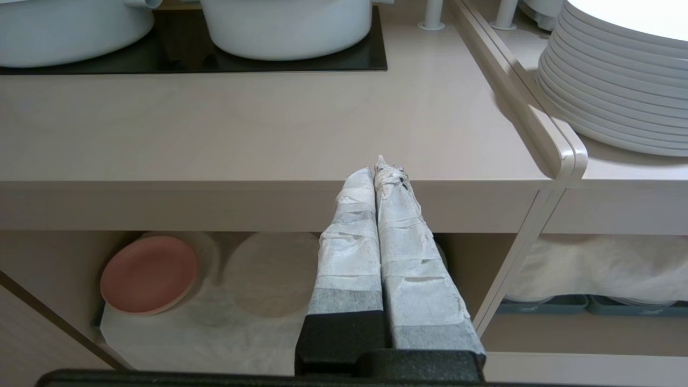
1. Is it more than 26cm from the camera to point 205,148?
yes
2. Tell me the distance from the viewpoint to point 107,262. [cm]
78.2cm, roughly.
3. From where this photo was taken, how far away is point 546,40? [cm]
It's 64.9cm away.
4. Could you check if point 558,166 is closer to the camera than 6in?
no
